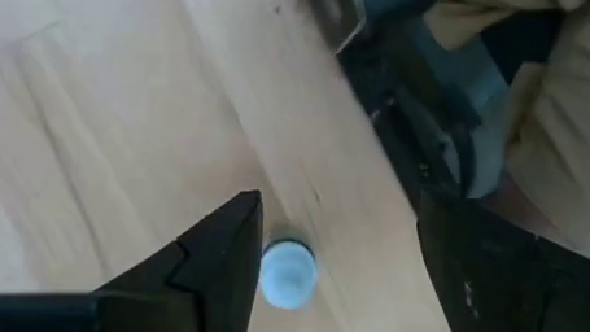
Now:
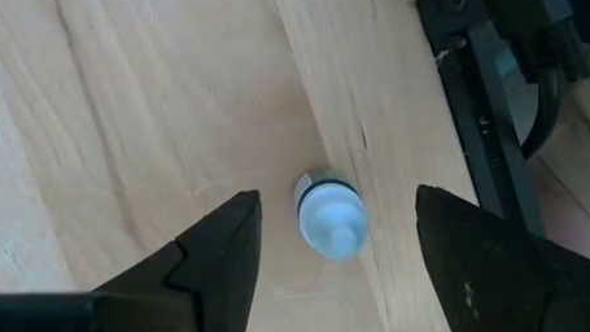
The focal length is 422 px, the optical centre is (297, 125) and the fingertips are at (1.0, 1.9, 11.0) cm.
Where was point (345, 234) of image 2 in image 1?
[294, 287]
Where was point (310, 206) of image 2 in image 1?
[265, 265]
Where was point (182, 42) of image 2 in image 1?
[148, 133]
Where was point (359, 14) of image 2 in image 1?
[298, 90]
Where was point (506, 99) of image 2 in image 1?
[437, 146]
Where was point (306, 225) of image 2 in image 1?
[264, 280]
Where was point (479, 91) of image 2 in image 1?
[412, 140]
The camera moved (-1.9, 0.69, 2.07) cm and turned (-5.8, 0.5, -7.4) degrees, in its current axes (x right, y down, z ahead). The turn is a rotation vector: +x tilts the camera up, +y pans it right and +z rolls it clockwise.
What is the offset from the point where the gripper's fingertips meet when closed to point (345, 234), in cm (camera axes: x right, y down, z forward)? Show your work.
In image 1: (294, 287)
Lens distortion: small
Corrected for the turn = (294, 287) rotated by (5.8, -0.5, 7.4) degrees = (273, 238)
Shift in x = 273 - 345 = -72 px
Pixels from centre = 273 - 297 = -24 px
Depth = (focal length * move right - pixels from centre * move ahead) / shift = (422 * (-1.9) - (-24) * 2.07) / (-72) = (-801.8 - (-49.68)) / (-72) = -752.12 / (-72) = 10.4 cm
Right of the camera = (x - centre x) * depth / focal length = (345 - 297) * 10.4 / 422 = 1.2 cm
Down from the camera = (y - centre y) * depth / focal length = (234 - 125) * 10.4 / 422 = 2.7 cm
From the fingertips = (right, down, depth) - fingertips = (1.2, 2.7, 10.4) - (1.0, 1.9, 11.0) = (0.2, 0.8, -0.6) cm
Is that point where the fingertips would close? yes
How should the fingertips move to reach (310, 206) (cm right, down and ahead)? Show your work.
In image 1: (265, 265)
Lens distortion: small
Corrected for the turn = (265, 265) rotated by (5.8, -0.5, 7.4) degrees = (248, 214)
Shift in x = 248 - 310 = -62 px
Pixels from centre = 248 - 297 = -49 px
Depth = (focal length * move right - pixels from centre * move ahead) / shift = (422 * (-1.9) - (-49) * 2.07) / (-62) = (-801.8 - (-101.43)) / (-62) = -700.37 / (-62) = 11.3 cm
Right of the camera = (x - centre x) * depth / focal length = (310 - 297) * 11.3 / 422 = 0.3 cm
Down from the camera = (y - centre y) * depth / focal length = (206 - 125) * 11.3 / 422 = 2.2 cm
From the fingertips = (right, down, depth) - fingertips = (0.3, 2.2, 11.3) - (1.0, 1.9, 11.0) = (-0.7, 0.3, 0.3) cm
Is that point where the fingertips would close? yes
